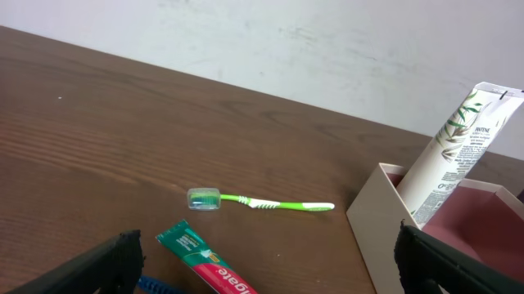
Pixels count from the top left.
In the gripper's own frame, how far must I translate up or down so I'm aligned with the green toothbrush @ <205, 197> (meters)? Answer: down 0.114 meters
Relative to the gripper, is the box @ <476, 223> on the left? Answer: no
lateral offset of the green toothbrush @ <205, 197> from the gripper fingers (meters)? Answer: left 0.068 meters
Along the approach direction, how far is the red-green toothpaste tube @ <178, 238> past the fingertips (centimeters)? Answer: 12.2 centimeters
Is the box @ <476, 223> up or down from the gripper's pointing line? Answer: down
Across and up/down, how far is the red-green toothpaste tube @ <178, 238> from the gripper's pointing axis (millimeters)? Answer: left 83 millimeters and down 120 millimeters
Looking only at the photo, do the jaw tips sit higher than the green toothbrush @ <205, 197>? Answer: no
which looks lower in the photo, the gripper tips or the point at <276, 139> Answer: the gripper tips
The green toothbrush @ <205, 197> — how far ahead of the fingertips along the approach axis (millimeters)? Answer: 180 millimeters
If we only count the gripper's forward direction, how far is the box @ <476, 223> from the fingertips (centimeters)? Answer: 21.1 centimeters
